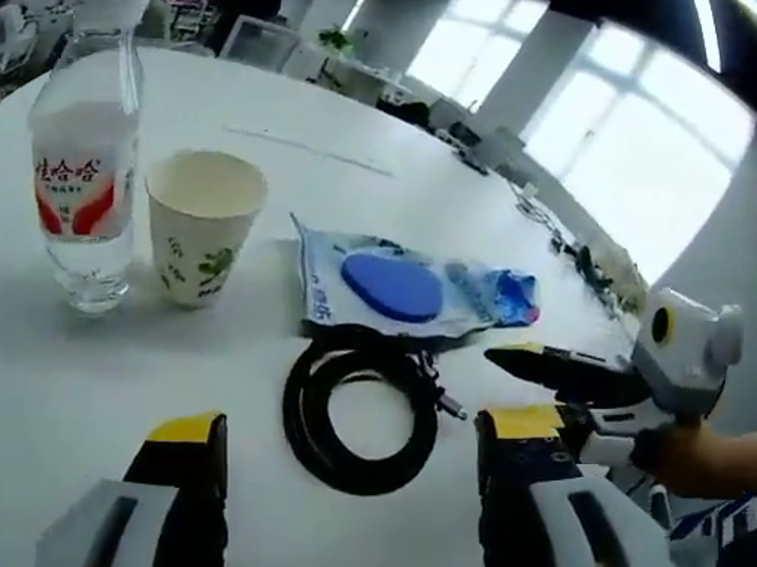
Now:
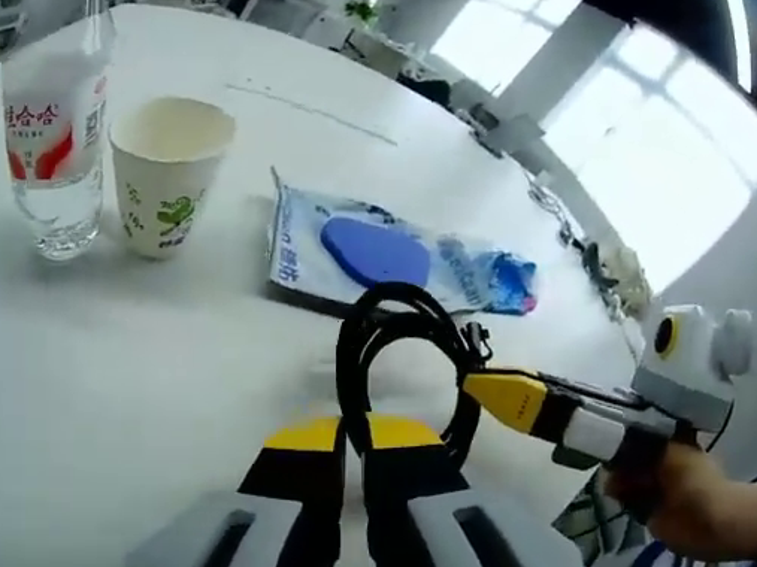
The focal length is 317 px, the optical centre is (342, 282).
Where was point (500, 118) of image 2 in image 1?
[481, 134]
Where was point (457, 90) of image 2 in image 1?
[436, 110]
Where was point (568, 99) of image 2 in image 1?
[544, 106]
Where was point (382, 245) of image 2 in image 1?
[398, 276]
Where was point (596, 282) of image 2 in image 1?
[591, 284]
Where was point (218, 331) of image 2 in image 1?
[265, 372]
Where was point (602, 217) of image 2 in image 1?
[589, 219]
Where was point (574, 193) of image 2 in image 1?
[560, 199]
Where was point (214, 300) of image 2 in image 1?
[256, 343]
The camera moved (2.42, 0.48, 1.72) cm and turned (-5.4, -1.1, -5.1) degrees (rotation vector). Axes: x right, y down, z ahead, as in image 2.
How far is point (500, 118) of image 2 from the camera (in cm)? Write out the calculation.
In image 1: (481, 134)
Lens distortion: too large to triangulate
Depth by eye ≈ 253.7 cm
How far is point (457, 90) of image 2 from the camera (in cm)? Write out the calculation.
In image 1: (436, 110)
Lens distortion: too large to triangulate
Depth by eye ≈ 240.0 cm
